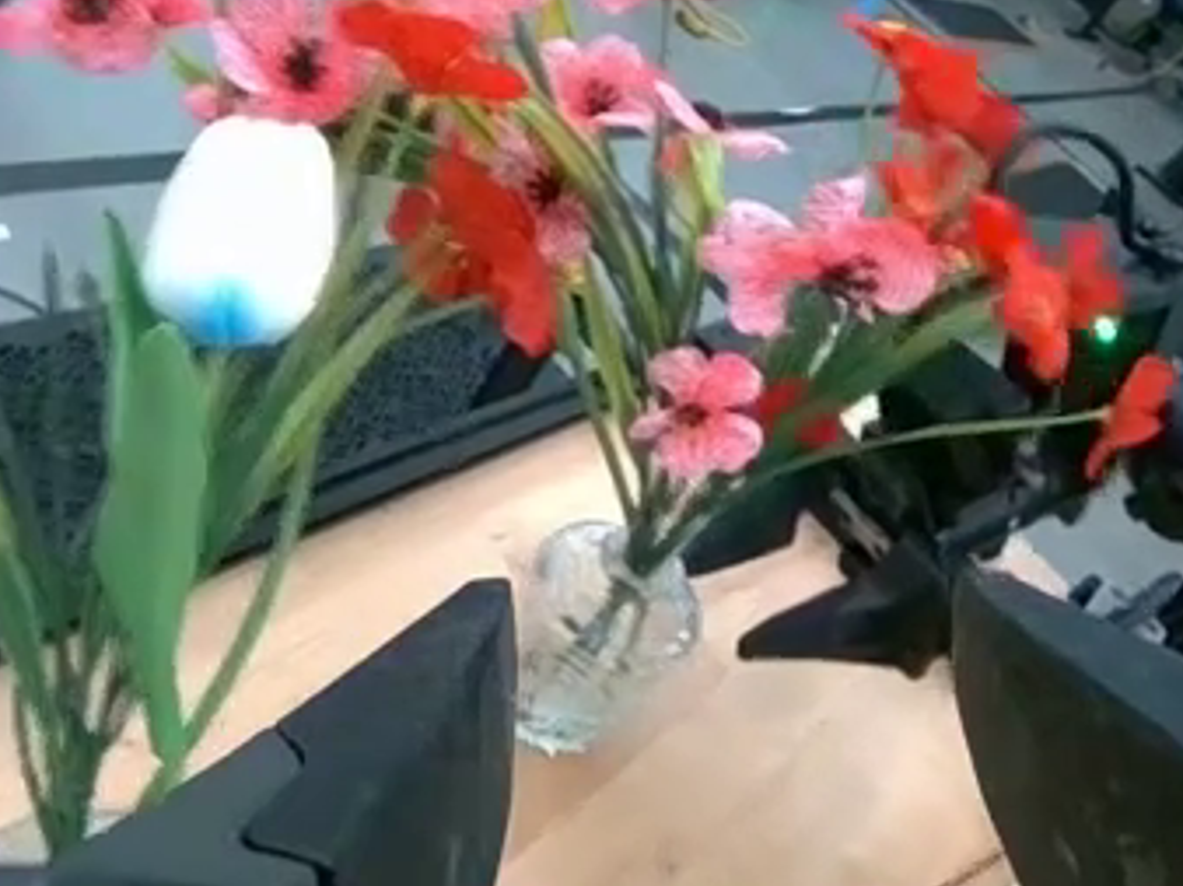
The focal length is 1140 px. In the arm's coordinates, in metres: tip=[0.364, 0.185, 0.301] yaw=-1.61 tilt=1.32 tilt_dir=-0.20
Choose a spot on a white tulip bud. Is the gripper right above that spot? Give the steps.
White tulip bud: at (243, 239)
Spot straight below the gripper: below the picture
Error right in the picture: about -0.060 m
Error up in the picture: about 0.120 m
Picture right, in the arm's axes = (cos(yaw), sin(yaw)) = (cos(-1.61), sin(-1.61)) = (-0.039, -0.999)
Picture up, in the arm's axes = (-sin(yaw), cos(yaw)) = (0.999, -0.039)
Move = error right * picture right + error up * picture up = -0.060 * (-0.039, -0.999) + 0.120 * (0.999, -0.039) = (0.122, 0.055) m
New position = tip + move = (0.364, 0.185) + (0.122, 0.055) = (0.486, 0.240) m
Length of the move = sqrt(0.122^2 + 0.055^2) = 0.134 m
Lined up (within 0.02 m)? 0.134 >= 0.02, so no
